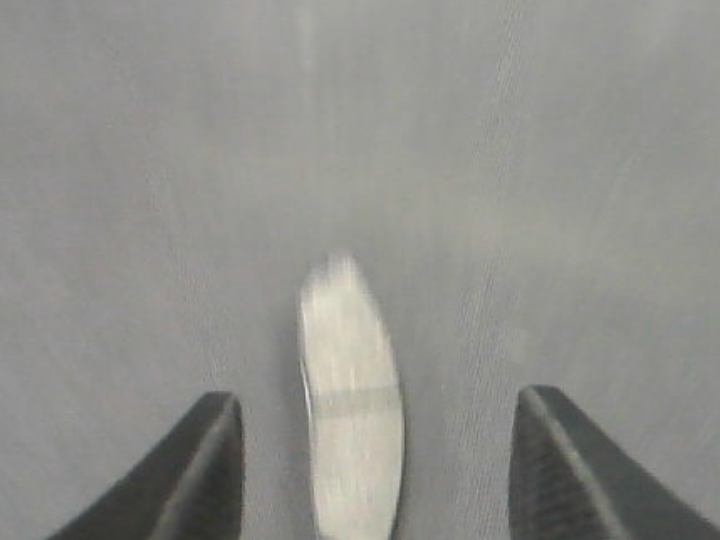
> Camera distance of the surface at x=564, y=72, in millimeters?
401 millimeters.
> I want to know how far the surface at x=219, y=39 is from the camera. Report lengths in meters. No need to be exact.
0.41 meters.
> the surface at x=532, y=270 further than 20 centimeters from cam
Yes.
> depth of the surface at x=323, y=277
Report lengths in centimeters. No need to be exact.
36 centimeters.
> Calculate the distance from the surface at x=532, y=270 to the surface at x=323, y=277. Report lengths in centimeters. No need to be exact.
9 centimeters.
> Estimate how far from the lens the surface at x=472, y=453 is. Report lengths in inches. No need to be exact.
13 inches.
